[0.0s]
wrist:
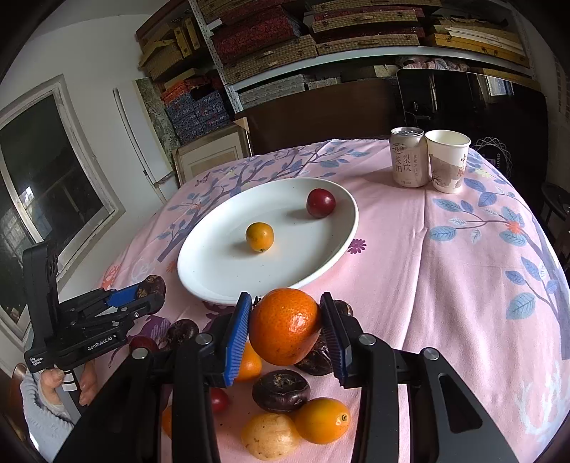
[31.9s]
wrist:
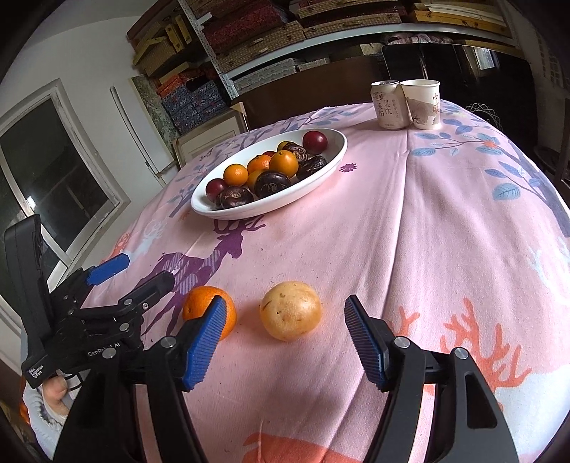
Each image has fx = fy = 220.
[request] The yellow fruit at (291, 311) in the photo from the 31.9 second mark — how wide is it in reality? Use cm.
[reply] 4 centimeters
